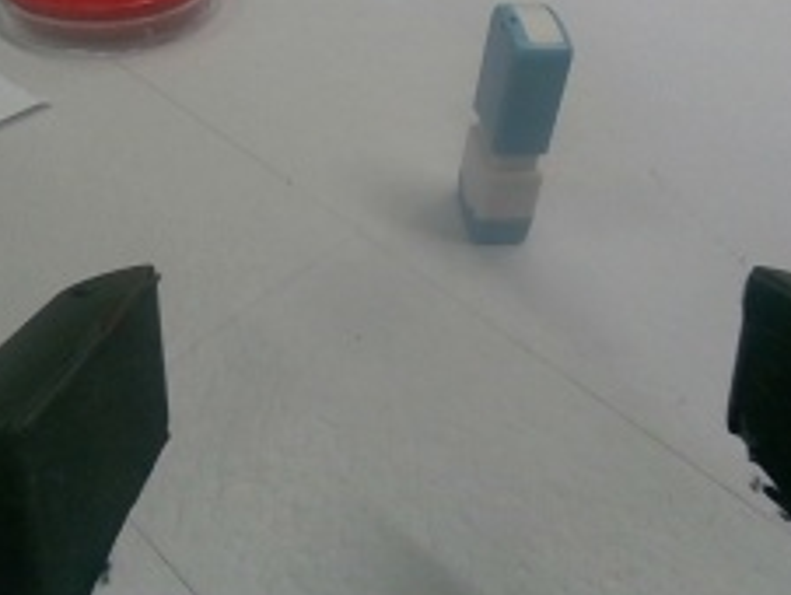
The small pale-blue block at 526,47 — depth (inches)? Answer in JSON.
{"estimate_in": 6.7}

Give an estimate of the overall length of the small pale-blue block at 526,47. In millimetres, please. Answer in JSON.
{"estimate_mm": 36}

